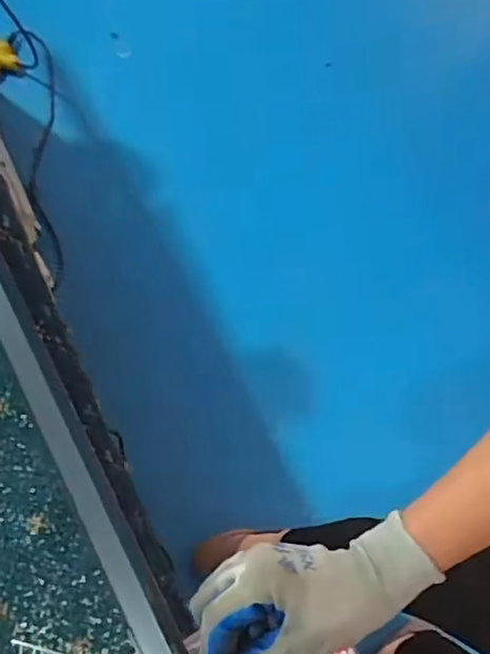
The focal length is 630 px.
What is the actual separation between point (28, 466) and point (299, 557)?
267mm

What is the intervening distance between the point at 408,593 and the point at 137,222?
4.248 feet

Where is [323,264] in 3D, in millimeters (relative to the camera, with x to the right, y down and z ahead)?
(189, -133, 1647)

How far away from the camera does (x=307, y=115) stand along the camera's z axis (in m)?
1.78

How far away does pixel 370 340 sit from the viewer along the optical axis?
5.773 feet

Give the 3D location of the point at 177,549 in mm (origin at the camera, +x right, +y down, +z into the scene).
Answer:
(-127, 426, 1138)

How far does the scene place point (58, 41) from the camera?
5.602 feet

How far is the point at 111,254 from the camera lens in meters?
1.57

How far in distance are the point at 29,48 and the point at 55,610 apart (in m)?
1.46

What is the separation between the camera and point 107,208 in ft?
5.12

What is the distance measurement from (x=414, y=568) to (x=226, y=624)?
12.2 cm

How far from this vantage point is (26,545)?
0.50m

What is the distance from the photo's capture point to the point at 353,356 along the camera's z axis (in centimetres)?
178.3

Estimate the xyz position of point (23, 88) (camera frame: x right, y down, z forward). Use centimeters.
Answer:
(-52.0, -52.6, 160.4)

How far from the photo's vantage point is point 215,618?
1.210 feet

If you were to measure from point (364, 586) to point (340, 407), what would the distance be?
4.770 ft

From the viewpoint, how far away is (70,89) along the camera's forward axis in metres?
1.60

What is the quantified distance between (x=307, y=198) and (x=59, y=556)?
123.8cm
